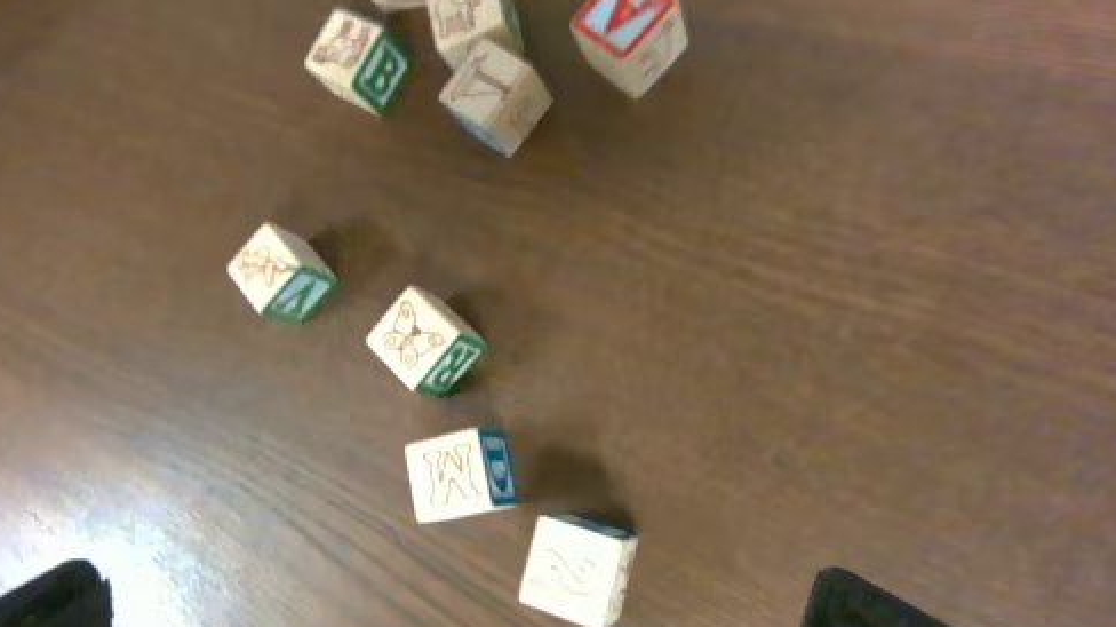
**Question:** How wide must the gripper open to fit around the pale block at x=579, y=561 (cm)? Digits only.
**Answer:** 3.2

**Question:** Guess how far the pale block at x=579, y=561 is from the lens. (Unit: cm) Digits only.
**Answer:** 24.9

